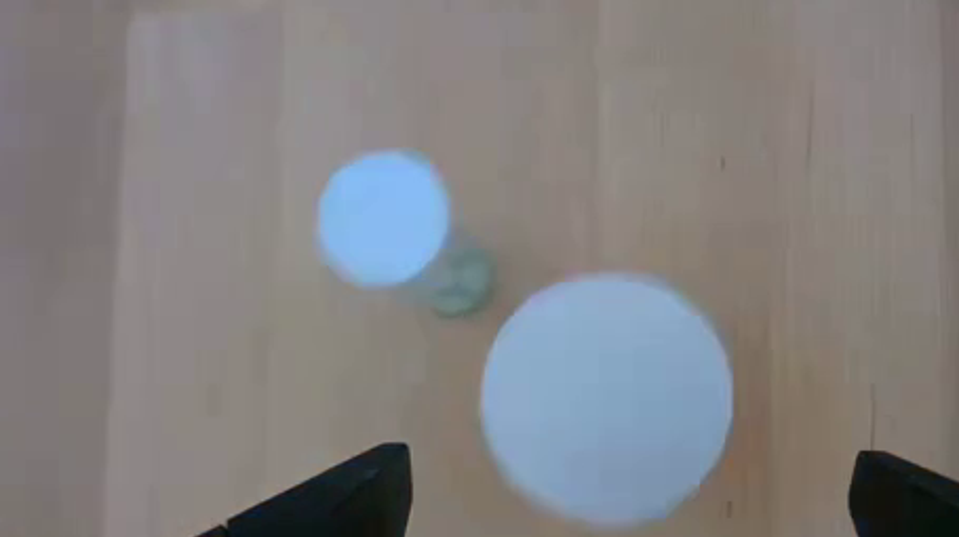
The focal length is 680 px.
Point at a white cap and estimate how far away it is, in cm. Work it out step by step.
Position in the image: (610, 380)
Edge pixels: (481, 400), (732, 400)
Size in pixels = 732 - 481 = 251 px
Physical size ~ 4.5 cm
Distance from the camera = focal length * physical size / size in pixels = 680 * 4.5 / 251 = 12.2 cm
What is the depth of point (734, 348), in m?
0.186
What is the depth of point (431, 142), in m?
0.195
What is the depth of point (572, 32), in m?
0.194
